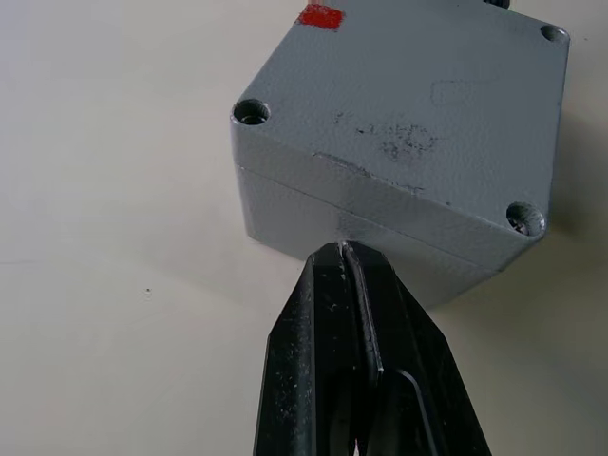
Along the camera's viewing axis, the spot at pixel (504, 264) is 84 mm out.
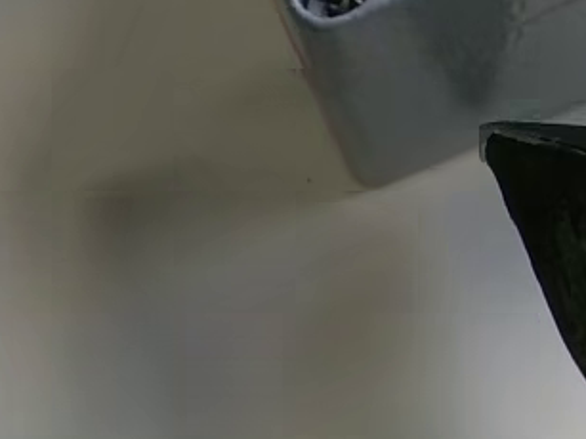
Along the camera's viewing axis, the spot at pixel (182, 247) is 126 mm out.
